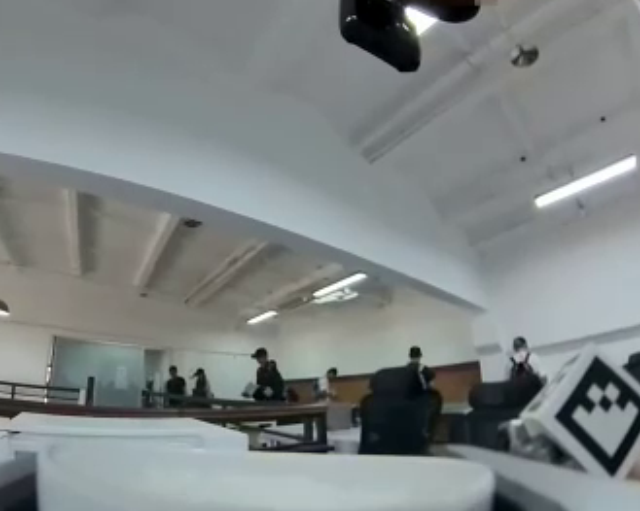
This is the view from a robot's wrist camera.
<question>Please report the distance between the lens and the spot at pixel column 214, row 74. Answer in a sentence.</question>
<answer>The depth at the spot at pixel column 214, row 74 is 2.18 metres.</answer>
<question>So how much further back is the spot at pixel column 428, row 251 than the spot at pixel column 376, row 274, then? Answer in a sentence.</question>
<answer>The distance from the camera to the spot at pixel column 428, row 251 exceeds that to the spot at pixel column 376, row 274 by 0.60 metres.</answer>
<question>Is the spot at pixel column 214, row 352 more in the foreground than the spot at pixel column 391, row 173? Return a boolean.</question>
<answer>False</answer>
<question>Estimate the real-world distance between the spot at pixel column 479, row 127 and the spot at pixel column 376, row 274. Answer in a sentence.</question>
<answer>The Euclidean distance from the spot at pixel column 479, row 127 to the spot at pixel column 376, row 274 measures 1.95 metres.</answer>
<question>Measured from the camera, is the spot at pixel column 438, row 296 farther than the spot at pixel column 479, row 127? Return a boolean.</question>
<answer>True</answer>
<question>What is the Euclidean distance between the spot at pixel column 438, row 296 and the spot at pixel column 214, row 352? Answer in a sentence.</question>
<answer>The Euclidean distance from the spot at pixel column 438, row 296 to the spot at pixel column 214, row 352 measures 3.54 metres.</answer>
<question>Measure how far the spot at pixel column 391, row 173 and the spot at pixel column 428, row 251 are from each other. Answer in a sentence.</question>
<answer>The spot at pixel column 391, row 173 and the spot at pixel column 428, row 251 are 0.98 metres apart.</answer>
